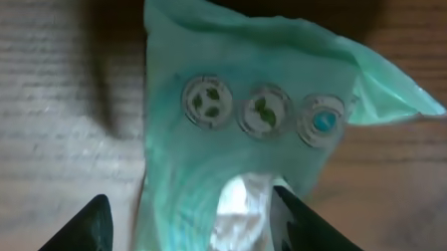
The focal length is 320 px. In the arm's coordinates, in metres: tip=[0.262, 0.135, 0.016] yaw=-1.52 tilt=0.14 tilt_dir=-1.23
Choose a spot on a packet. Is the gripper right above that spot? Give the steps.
Packet: pixel (266, 124)
Spot straight below the gripper: (181, 220)
Offset right in the image ≈ 0.023 m
Offset up in the image ≈ 0.030 m
Image right, in the arm's axes = (cos(yaw), sin(yaw)) = (cos(-1.52), sin(-1.52)) = (0.051, -0.999)
Image up, in the arm's axes = (-sin(yaw), cos(yaw)) = (0.999, 0.051)
Move = offset right × image right + offset up × image up = 0.023 × (0.051, -0.999) + 0.030 × (0.999, 0.051) = (0.031, -0.021) m
Target = tip + move = (0.262, 0.135) + (0.031, -0.021) = (0.293, 0.114) m
Distance to move = √(0.031² + (-0.021)²) = 0.037 m
Lined up (within 0.02 m)? 0.037 ≥ 0.02, so no
